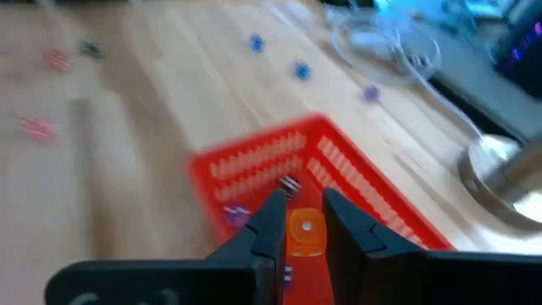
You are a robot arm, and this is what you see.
| camera range to the spot at pixel (x=208, y=130) (inches) | 10.4 |
| the spot at pixel (x=455, y=152) depth from viewpoint (inches) | 11.6 |
| measured depth of the spot at pixel (x=366, y=161) (inches) | 7.6 |
| the spot at pixel (x=354, y=190) depth value (inches) | 8.1 |
| camera-to-spot at pixel (x=337, y=152) distance (inches) | 8.3 |
| distance from camera to the spot at pixel (x=503, y=219) (inches) | 9.7 |
| depth of the spot at pixel (x=257, y=176) (inches) | 8.4 |
